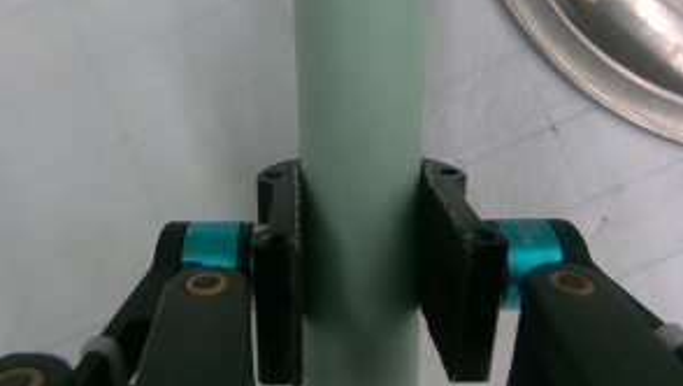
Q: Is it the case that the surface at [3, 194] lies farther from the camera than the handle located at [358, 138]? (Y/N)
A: Y
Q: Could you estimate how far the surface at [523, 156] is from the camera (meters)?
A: 0.120 m
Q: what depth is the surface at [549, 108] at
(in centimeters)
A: 12.0 cm
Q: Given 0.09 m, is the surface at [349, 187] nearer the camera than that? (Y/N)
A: Y
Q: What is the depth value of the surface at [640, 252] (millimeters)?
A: 121 mm
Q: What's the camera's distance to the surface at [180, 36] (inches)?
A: 4.6 in
